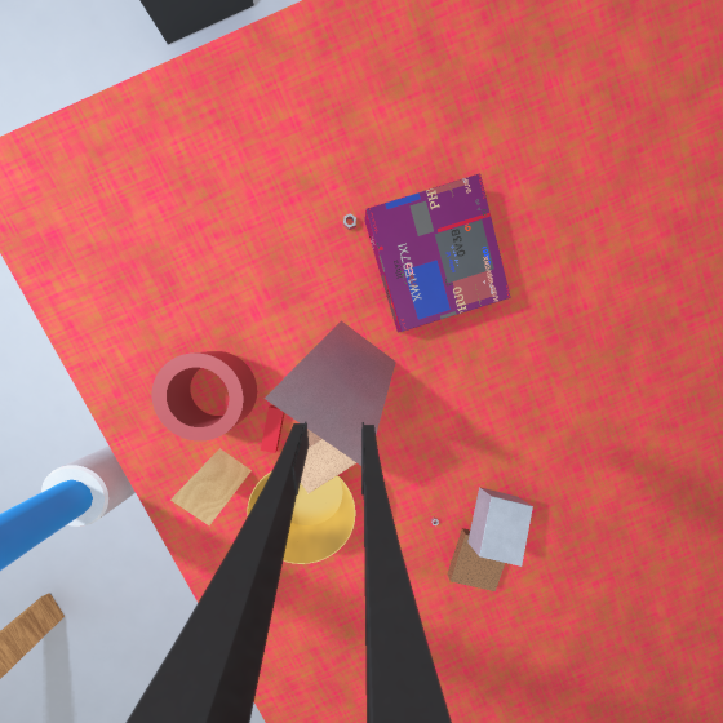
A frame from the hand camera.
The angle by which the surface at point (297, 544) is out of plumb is 21°.
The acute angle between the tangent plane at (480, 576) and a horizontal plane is 0°.
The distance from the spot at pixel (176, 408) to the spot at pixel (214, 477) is 11 cm.
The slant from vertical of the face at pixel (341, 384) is 26°.
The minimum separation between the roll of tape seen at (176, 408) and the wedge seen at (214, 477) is 3 cm.
